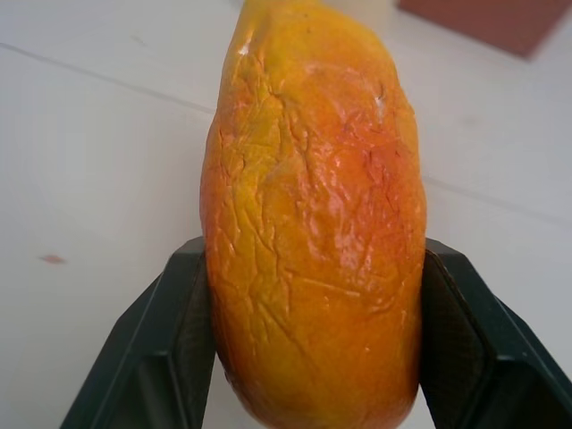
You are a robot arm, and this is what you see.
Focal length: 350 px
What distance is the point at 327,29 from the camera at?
It's 3.0 inches away.
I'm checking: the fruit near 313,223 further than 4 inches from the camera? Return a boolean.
false
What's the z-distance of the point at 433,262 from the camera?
Somewhere near 2.8 inches.
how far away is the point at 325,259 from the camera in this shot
Its depth is about 2.4 inches.
